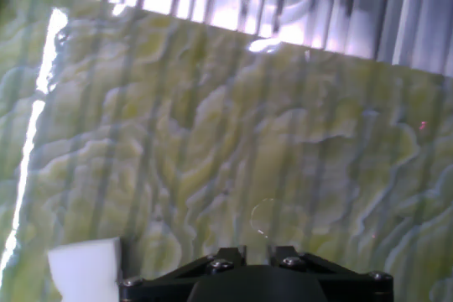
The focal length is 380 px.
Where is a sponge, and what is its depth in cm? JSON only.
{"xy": [85, 262], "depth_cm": 40.1}
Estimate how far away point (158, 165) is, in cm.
43.5
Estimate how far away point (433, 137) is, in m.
0.440
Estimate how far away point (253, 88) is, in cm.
43.9
